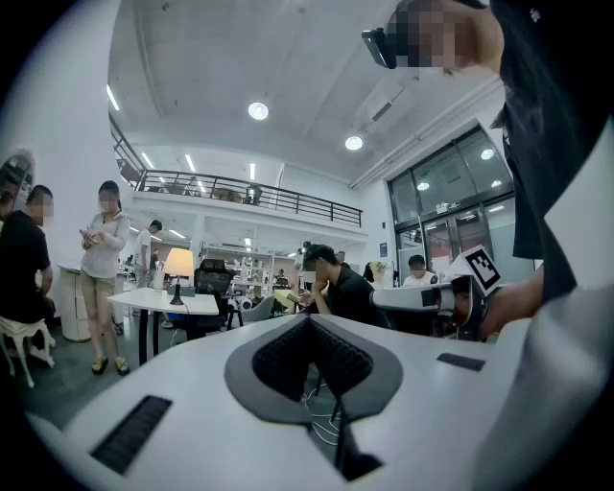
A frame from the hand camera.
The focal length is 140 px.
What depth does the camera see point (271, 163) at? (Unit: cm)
Around 470.5 centimeters.
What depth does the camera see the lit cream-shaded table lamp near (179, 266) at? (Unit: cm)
Around 72.4 centimeters.
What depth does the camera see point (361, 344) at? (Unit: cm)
Around 6.3 centimeters.
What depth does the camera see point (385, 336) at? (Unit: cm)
Around 6.7 centimeters.
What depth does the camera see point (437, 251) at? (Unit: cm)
Around 294.1 centimeters.
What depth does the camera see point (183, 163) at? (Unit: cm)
Around 380.2 centimeters.
